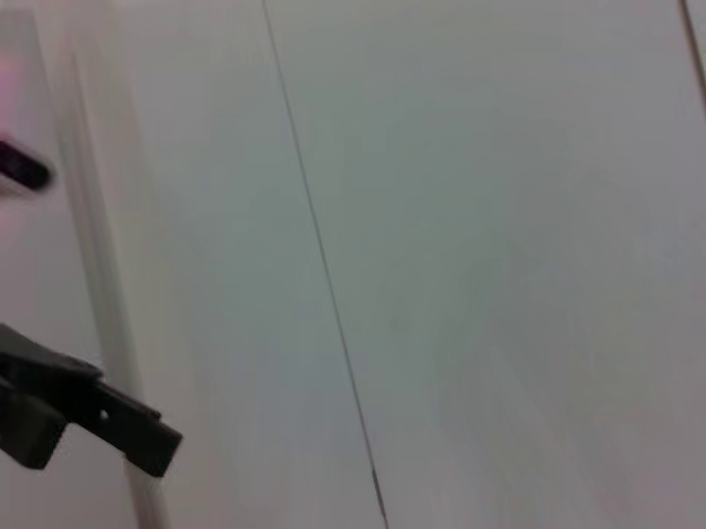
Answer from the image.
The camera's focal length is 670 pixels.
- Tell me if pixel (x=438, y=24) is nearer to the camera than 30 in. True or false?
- true
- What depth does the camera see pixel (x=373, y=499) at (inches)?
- 25.9 in
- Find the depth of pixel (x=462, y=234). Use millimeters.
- 506 mm
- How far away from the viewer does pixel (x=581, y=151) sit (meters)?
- 0.416 m
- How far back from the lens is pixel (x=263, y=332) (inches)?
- 30.7 in
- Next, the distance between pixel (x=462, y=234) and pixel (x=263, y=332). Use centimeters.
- 35.0 cm
